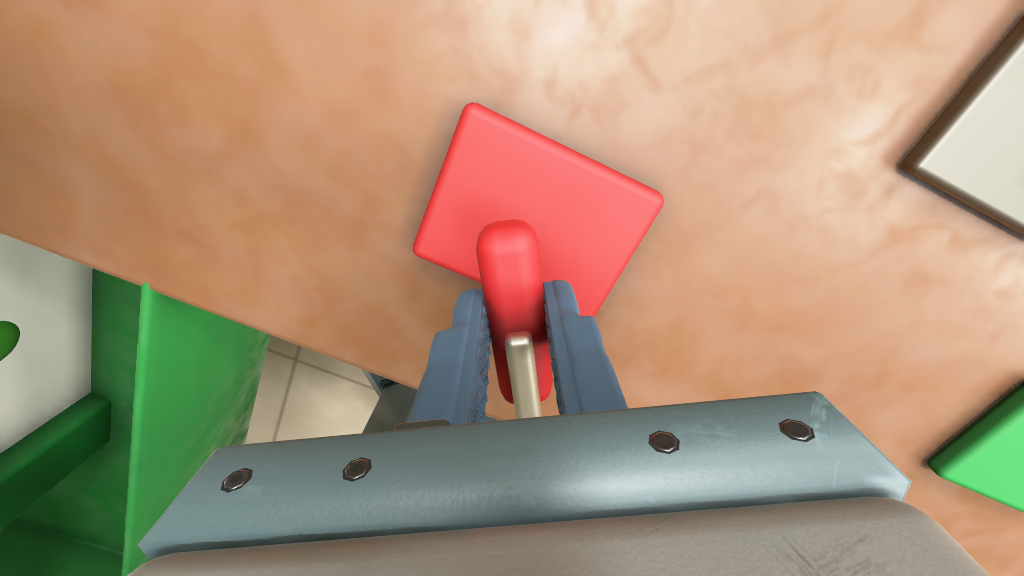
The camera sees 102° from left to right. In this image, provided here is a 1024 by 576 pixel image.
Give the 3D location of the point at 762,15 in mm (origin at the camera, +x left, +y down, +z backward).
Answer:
(-132, -144, -221)

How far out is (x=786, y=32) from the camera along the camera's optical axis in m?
0.22

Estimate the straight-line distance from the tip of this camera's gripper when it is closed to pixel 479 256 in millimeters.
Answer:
31

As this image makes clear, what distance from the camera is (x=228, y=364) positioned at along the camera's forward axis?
48.4cm

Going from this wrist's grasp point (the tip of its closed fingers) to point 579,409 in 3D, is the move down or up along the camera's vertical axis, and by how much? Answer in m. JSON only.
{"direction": "down", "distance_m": 0.020}

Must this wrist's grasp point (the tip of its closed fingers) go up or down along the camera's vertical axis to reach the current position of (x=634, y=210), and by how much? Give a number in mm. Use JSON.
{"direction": "up", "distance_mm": 54}

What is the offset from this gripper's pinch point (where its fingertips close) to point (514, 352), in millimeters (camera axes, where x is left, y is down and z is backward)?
(1, 15, 15)

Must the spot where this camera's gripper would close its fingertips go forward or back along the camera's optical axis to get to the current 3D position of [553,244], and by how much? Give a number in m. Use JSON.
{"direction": "forward", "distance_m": 0.096}

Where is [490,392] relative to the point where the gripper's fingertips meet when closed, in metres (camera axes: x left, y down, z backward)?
(0.019, 0.075, -0.169)

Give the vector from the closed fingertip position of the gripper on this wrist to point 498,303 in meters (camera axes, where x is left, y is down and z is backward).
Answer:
(0.006, -0.002, 0.017)

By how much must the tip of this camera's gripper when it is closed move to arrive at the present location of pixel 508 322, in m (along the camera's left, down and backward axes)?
(0.003, 0.005, 0.014)

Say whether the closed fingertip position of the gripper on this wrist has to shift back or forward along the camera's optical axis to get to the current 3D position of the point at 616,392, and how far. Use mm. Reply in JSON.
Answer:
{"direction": "back", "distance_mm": 66}

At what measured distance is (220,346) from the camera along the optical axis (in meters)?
0.45

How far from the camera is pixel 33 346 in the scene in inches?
19.85

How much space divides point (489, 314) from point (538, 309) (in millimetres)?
18

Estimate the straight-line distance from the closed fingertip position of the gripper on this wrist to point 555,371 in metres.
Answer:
0.05

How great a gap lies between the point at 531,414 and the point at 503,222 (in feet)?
0.24

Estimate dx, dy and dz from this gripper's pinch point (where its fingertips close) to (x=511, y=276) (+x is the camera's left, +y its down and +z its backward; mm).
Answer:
(2, -11, 22)

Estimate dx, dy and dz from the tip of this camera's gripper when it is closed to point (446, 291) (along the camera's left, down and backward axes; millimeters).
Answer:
(48, -5, -133)

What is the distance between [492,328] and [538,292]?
0.02 meters
